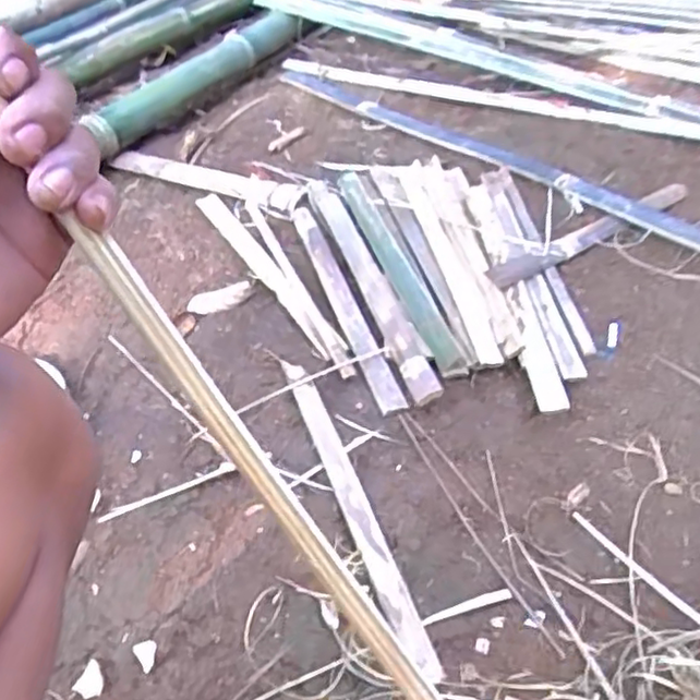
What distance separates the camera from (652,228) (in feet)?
3.08

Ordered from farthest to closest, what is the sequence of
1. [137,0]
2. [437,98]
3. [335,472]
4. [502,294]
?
[137,0] → [437,98] → [502,294] → [335,472]

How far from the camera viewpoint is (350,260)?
93.3 centimetres

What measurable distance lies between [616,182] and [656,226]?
13.9 centimetres

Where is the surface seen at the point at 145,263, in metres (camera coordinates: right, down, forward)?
(-0.287, -0.122, 1.000)

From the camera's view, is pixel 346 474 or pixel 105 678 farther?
pixel 346 474

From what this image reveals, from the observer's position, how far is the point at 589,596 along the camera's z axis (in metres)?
0.62

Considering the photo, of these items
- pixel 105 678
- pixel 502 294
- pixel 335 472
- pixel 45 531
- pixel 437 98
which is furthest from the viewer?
pixel 437 98

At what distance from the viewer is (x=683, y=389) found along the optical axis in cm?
76.8

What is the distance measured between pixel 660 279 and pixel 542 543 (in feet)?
1.34

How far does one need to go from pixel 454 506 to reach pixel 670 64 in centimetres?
96.0

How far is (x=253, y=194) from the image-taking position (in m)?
1.07

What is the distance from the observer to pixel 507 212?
3.151 feet

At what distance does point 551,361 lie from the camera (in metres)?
0.79

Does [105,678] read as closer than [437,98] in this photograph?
Yes

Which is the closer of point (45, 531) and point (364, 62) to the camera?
point (45, 531)

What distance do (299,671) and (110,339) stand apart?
46.8 centimetres

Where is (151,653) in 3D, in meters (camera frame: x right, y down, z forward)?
(-0.164, 0.250, 0.587)

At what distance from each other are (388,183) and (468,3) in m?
0.69

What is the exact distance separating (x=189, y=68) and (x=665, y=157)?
0.87 metres

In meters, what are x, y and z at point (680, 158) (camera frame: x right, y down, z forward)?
(0.500, -0.289, 1.075)

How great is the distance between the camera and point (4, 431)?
0.30 m

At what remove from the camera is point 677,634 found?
1.922 feet
